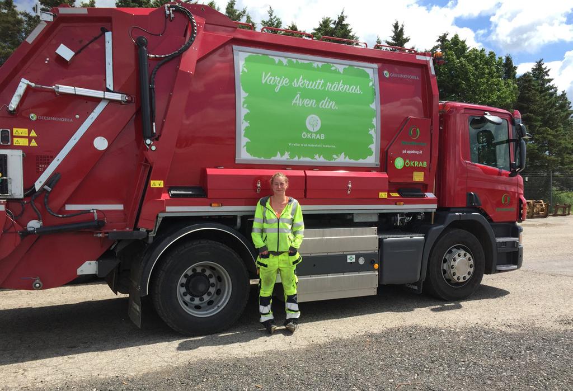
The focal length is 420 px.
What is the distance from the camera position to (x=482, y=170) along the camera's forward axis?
6.36 m

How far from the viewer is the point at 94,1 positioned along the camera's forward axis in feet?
69.9

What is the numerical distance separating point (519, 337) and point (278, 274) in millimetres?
2682

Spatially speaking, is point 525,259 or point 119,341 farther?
point 525,259

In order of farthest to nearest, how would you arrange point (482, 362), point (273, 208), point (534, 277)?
point (534, 277) > point (273, 208) > point (482, 362)

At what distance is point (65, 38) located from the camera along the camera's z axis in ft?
13.7

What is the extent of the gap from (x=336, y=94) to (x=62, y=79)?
3090 millimetres

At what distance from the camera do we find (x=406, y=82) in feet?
19.4

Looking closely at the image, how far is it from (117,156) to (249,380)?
2.56m

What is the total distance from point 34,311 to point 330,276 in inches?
155

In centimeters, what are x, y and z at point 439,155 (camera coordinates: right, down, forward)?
(225, -58, 624)

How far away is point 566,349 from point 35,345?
533 centimetres

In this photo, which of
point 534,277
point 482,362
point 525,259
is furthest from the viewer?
point 525,259

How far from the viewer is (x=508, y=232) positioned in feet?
21.9

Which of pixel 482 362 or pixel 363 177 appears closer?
pixel 482 362

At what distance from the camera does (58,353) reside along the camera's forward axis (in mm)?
4094

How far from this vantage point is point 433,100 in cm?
600

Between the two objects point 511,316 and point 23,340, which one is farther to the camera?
point 511,316

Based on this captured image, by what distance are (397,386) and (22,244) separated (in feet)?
11.9

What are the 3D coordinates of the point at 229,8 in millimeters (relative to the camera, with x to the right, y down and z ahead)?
(-3404, -11202, 25453)

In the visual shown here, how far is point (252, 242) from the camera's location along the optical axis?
500 centimetres

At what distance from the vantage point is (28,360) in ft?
12.8

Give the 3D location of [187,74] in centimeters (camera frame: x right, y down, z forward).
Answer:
(-104, -128, 449)
